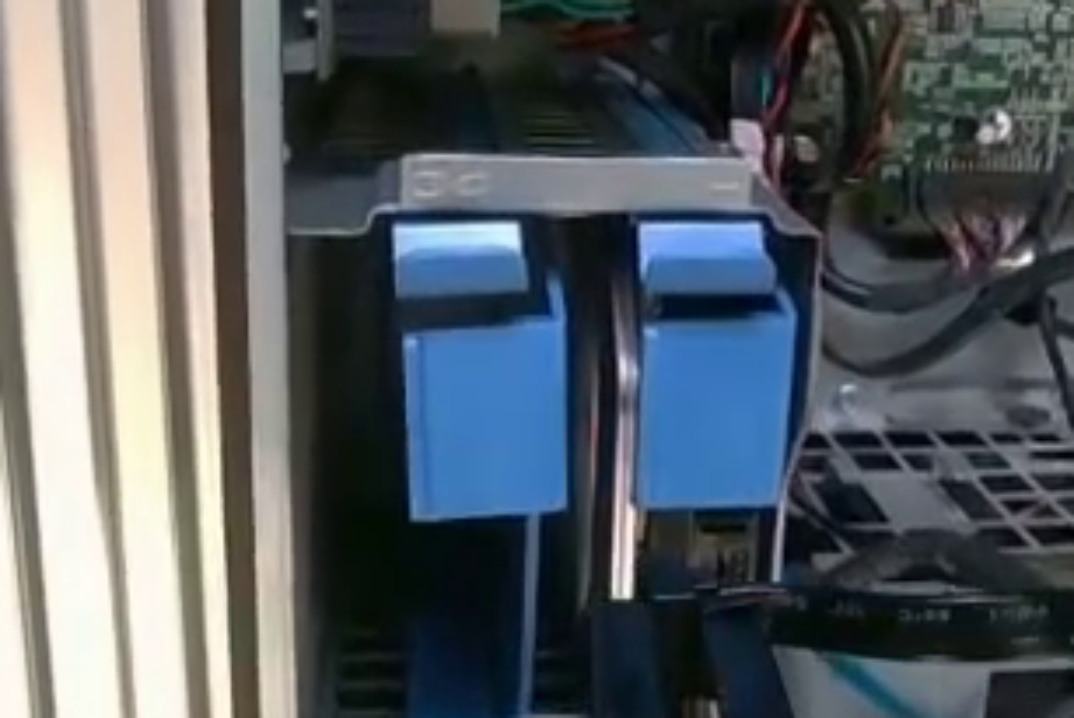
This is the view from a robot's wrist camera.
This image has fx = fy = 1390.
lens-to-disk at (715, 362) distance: 17.9 cm
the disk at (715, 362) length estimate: 3.9 cm
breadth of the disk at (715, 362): 2.2 cm
